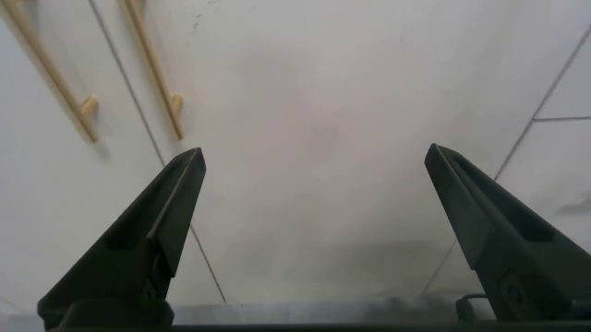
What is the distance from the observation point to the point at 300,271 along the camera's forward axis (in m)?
0.502

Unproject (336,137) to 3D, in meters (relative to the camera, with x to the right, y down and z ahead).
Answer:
(0.042, -0.030, 0.296)

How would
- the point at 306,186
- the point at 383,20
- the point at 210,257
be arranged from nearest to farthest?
the point at 383,20 < the point at 306,186 < the point at 210,257

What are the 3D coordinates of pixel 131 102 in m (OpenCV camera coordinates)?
(-0.139, -0.057, 0.259)

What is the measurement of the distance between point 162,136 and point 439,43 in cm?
25.2

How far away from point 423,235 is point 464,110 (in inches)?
8.48

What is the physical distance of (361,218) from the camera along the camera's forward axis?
394 mm

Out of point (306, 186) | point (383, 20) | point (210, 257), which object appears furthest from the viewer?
point (210, 257)

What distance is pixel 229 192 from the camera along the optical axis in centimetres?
34.8

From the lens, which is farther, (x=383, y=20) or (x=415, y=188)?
(x=415, y=188)

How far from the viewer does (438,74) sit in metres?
0.252

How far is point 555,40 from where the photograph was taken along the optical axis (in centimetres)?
23.7

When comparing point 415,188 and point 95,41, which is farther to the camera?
point 415,188

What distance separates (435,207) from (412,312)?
450mm

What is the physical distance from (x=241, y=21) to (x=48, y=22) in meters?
0.135

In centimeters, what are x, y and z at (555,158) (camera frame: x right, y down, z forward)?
(29.4, -1.2, 33.4)

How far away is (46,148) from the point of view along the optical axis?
0.289 metres

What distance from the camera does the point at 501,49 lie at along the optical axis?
0.784ft

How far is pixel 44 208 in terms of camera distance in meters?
0.356

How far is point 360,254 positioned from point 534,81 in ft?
1.015

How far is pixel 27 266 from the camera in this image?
1.481ft

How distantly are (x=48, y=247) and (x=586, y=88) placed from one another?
65.2 cm

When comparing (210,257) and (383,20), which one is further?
(210,257)
